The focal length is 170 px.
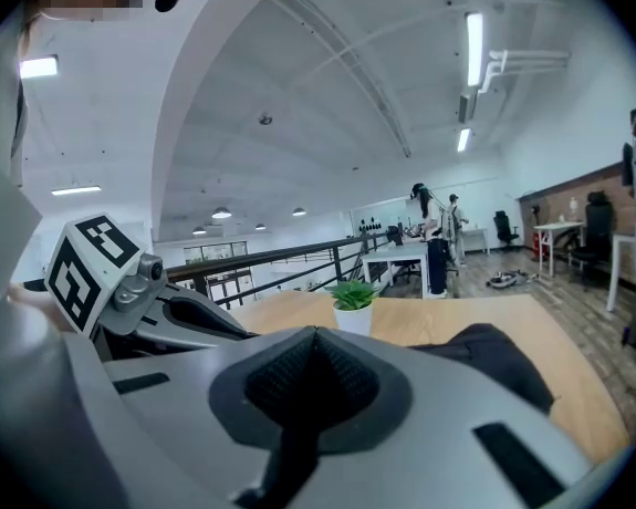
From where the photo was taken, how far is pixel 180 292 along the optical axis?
0.153m

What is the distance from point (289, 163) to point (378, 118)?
2.772m

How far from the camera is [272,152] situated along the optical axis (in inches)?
153.78

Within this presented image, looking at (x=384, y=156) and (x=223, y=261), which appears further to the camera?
(x=384, y=156)

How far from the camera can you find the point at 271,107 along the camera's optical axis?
7.957 feet

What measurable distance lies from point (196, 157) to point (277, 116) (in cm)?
231.8

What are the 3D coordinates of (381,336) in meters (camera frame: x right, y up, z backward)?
(0.164, -0.216, -0.400)

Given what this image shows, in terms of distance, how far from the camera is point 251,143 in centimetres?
336.7

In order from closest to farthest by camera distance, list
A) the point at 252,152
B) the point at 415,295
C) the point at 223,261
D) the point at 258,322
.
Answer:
1. the point at 258,322
2. the point at 223,261
3. the point at 415,295
4. the point at 252,152

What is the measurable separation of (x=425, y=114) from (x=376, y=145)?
1655 millimetres

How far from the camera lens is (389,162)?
5.016 m

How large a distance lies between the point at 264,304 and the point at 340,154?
4992mm

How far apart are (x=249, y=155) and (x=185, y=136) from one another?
167.2cm

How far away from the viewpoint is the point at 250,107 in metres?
2.307

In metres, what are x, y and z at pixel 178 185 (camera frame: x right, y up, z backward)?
(-4.306, 2.107, -4.020)

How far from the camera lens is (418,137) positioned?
3557mm

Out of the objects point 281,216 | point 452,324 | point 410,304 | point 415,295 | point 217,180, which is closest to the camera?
point 452,324

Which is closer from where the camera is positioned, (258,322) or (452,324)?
(452,324)

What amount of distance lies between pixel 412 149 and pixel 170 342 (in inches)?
240.07

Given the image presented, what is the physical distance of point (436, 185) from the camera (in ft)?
14.183

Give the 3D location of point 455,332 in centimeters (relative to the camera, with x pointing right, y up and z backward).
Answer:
(33.6, -19.4, -32.4)

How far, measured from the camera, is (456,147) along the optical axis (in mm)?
3633

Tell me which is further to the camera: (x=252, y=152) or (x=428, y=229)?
(x=252, y=152)
